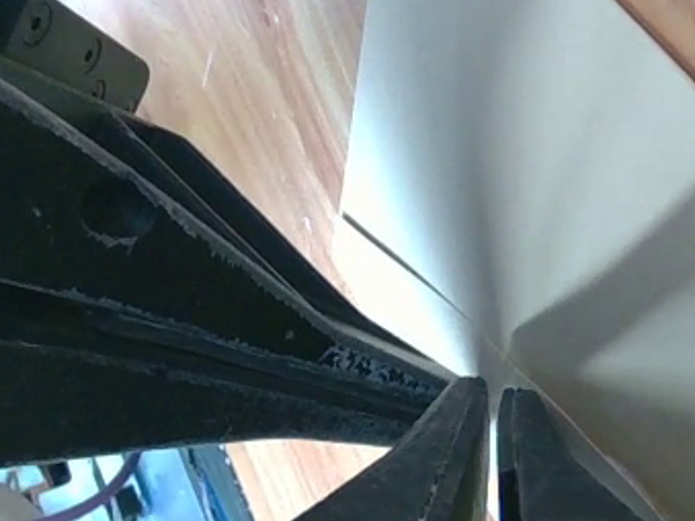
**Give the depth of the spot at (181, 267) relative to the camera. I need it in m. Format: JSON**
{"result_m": 0.118}

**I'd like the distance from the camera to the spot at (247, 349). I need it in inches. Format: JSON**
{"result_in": 5.0}

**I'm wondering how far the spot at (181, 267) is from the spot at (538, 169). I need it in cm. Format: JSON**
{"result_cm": 5.2}

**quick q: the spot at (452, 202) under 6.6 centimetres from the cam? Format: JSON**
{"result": false}

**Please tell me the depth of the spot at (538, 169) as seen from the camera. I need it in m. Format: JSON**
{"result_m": 0.128}

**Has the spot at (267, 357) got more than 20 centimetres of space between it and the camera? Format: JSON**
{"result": false}

